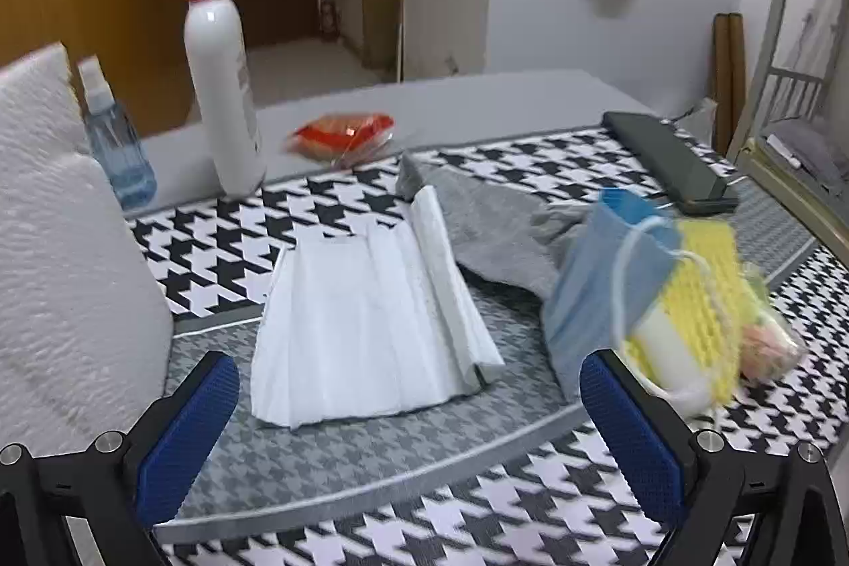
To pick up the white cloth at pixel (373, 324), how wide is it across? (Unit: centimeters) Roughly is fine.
About 11 cm
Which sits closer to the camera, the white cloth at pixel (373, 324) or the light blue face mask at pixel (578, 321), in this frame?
The light blue face mask
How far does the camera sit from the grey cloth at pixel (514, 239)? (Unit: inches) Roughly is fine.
About 9 in
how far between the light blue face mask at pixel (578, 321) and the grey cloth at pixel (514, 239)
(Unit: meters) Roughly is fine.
About 0.08 m
